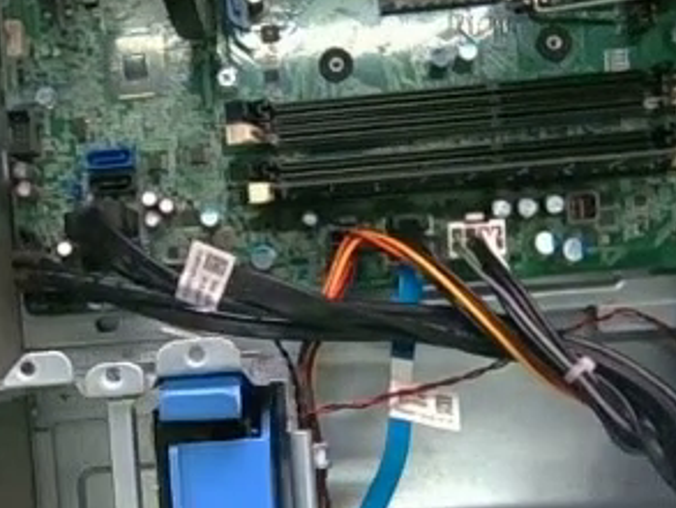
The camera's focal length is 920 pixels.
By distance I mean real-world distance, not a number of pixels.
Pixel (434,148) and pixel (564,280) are 2.6 inches apart.
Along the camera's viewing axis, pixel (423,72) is 13.5 inches out.
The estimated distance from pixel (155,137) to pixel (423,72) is 3.9 inches.
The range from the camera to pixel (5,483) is 11.6 inches.
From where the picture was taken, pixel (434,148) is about 13.1 inches away.
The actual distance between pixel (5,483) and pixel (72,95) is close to 5.6 inches.
